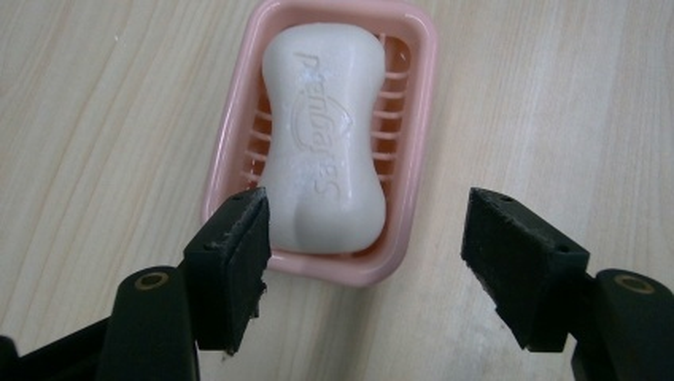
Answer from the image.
[request] Which is the closer of the two, pixel <479, 345> or pixel <24, 215>?
[reply] pixel <479, 345>
[request] Camera distance of pixel <538, 89> in mm? Just the number.
[reply] 170
[request] Pixel <590, 99> to pixel <159, 283>, how far in mm? Just the number.
[reply] 198
[request] Depth estimate for pixel <590, 99>, please. (Unit: mm) Just the number.
[reply] 167
[request] Is it the case that pixel <159, 283> is closer to the camera than pixel <522, 34>? Return a boolean.
[reply] True
[request] Guess how far pixel <404, 189> is from the lens. (Unit: mm) Just the number.
[reply] 135
